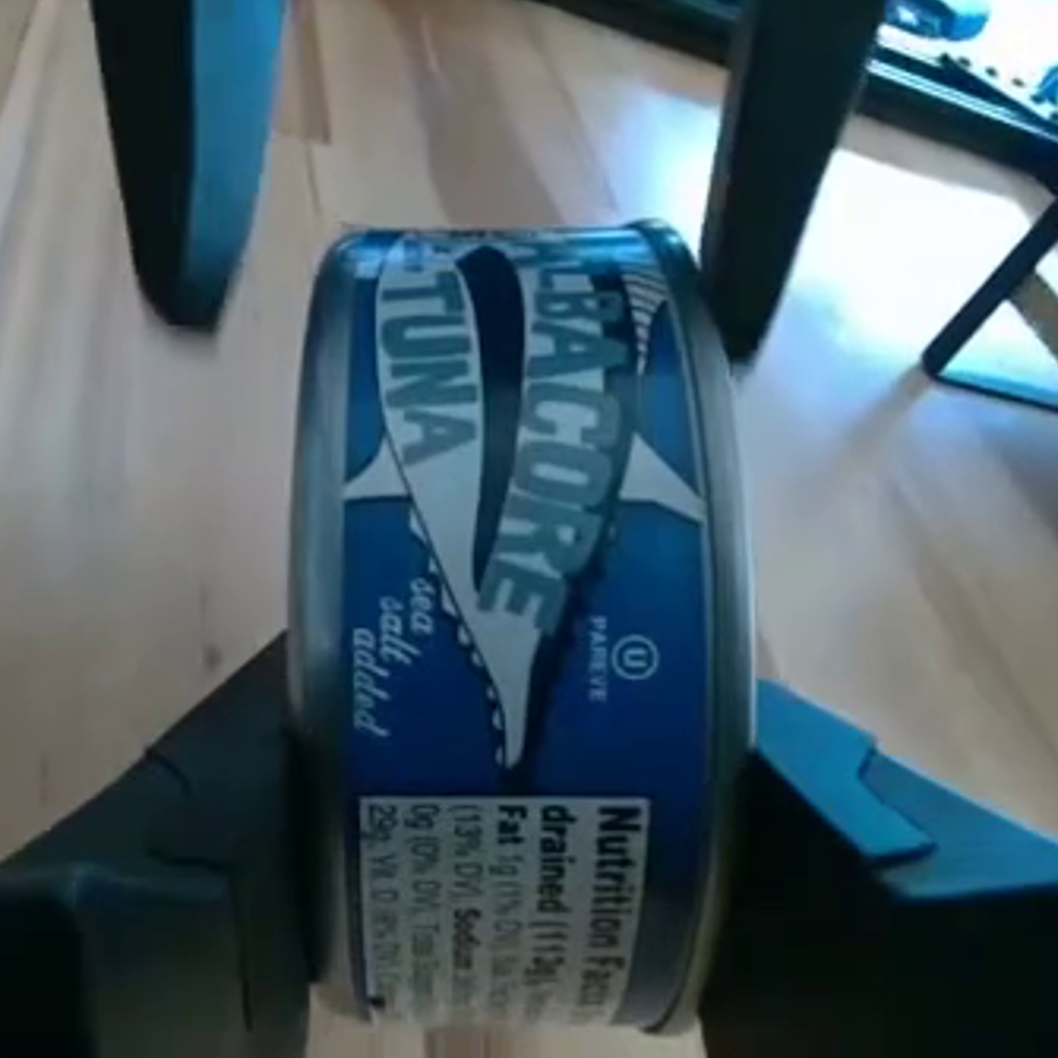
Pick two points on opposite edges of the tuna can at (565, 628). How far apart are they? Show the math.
True size ≈ 3.4 cm
Edges: (288, 628), (750, 628)
Size in the image = 750 - 288 = 462 px
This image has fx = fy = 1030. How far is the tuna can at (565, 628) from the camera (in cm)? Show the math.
Depth = focal length · true size / size in the image = 1030 · 3.4 / 462 = 7.6 cm
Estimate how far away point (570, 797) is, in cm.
7.5
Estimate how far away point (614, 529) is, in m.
0.07
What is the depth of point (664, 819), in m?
0.07
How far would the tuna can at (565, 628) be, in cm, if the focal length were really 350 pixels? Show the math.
Depth = focal length · true size / size in the image = 350 · 3.4 / 462 = 2.6 cm
